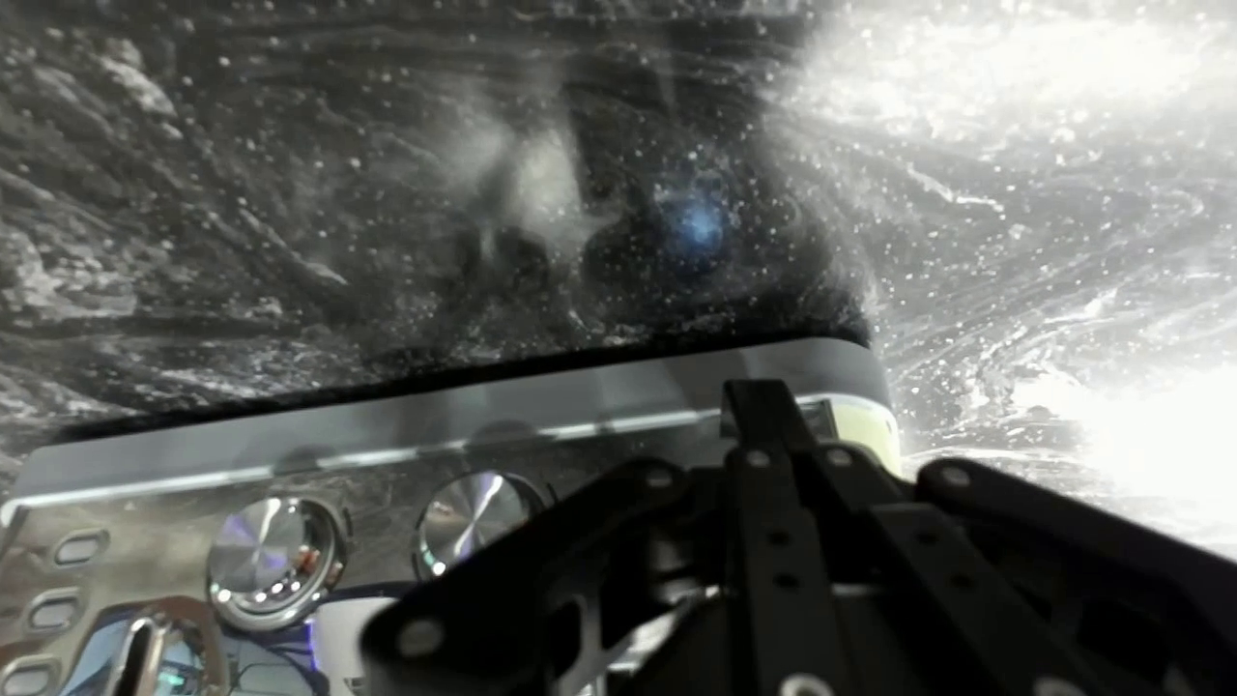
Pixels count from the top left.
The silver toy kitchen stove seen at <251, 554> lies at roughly 17.8 centimeters from the camera.
